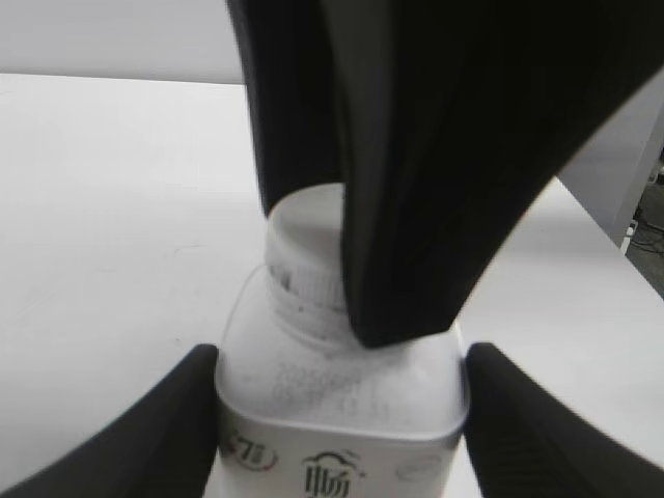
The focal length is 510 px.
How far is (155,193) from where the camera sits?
0.365m

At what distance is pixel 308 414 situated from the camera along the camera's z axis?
9.9cm

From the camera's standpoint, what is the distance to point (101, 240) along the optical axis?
315 mm

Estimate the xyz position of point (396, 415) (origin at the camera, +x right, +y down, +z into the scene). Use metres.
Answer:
(0.013, 0.036, 0.100)

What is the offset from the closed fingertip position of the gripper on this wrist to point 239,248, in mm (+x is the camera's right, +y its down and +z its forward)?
(-60, -25, 197)

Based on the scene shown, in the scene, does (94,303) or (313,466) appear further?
(94,303)

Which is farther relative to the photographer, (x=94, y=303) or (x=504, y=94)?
(x=94, y=303)

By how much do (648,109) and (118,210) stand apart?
0.589 metres

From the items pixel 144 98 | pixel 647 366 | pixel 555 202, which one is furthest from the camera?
pixel 144 98

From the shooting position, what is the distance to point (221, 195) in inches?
14.52

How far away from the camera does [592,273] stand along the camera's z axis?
1.045 feet

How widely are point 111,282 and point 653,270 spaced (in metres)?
1.736

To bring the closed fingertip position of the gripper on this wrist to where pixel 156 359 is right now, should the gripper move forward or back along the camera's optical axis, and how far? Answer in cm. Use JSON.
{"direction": "forward", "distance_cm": 12.0}

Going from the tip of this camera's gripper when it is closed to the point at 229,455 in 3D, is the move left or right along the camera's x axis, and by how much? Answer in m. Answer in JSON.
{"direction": "left", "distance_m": 0.025}

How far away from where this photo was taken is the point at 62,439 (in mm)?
203

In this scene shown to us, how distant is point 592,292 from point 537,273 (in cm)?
3.1

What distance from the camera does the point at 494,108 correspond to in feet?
0.209

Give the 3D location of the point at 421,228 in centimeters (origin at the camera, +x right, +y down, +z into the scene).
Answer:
(1.4, -0.1, 7.8)

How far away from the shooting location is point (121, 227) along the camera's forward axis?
1.074 ft

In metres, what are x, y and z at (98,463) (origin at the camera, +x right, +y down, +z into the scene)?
(-0.034, 0.033, 0.074)

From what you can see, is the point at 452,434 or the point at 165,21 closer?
the point at 452,434

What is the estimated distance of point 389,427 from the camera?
9.9 centimetres

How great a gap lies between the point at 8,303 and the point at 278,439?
0.739 feet

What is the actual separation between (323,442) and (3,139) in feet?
1.422

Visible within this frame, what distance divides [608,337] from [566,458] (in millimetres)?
227

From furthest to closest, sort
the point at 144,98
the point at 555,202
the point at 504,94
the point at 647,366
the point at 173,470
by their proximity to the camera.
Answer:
1. the point at 144,98
2. the point at 555,202
3. the point at 647,366
4. the point at 173,470
5. the point at 504,94

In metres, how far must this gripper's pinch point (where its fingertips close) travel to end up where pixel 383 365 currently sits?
0.020
